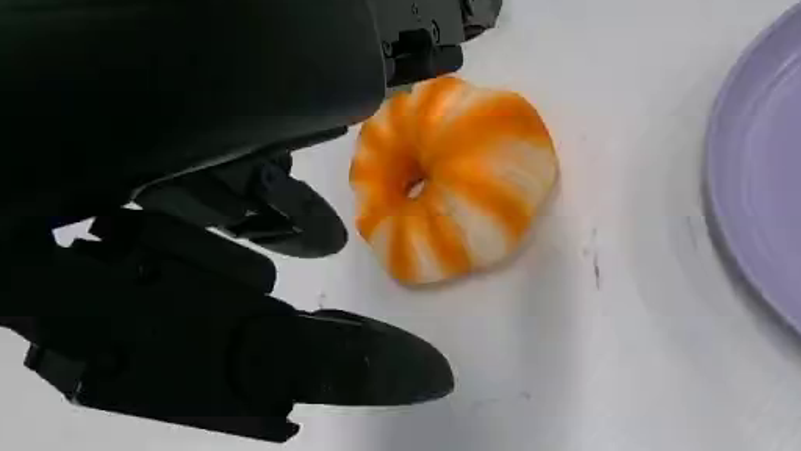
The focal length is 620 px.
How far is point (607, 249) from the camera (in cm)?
29.3
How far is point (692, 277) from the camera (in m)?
0.275
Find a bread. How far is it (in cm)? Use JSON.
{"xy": [452, 176], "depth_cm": 28.3}
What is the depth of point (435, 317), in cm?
30.9
